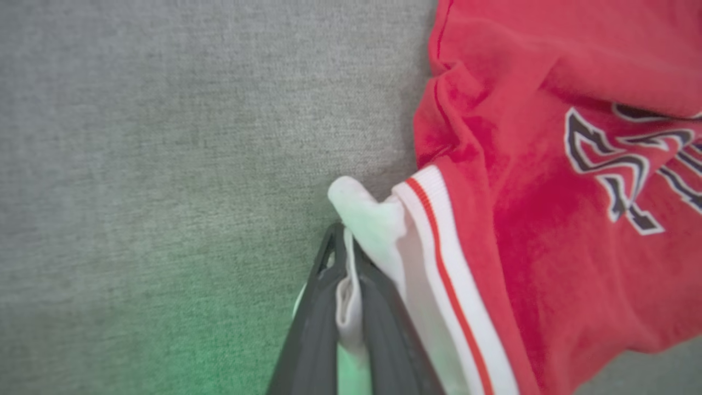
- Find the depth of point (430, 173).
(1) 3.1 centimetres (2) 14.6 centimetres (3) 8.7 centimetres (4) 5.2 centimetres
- (3) 8.7 centimetres
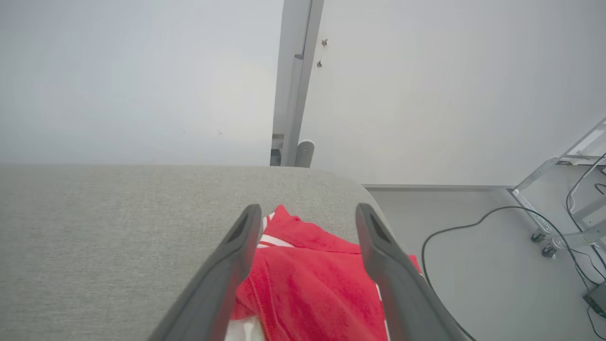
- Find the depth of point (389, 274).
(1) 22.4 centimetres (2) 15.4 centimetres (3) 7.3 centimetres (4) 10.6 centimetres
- (3) 7.3 centimetres
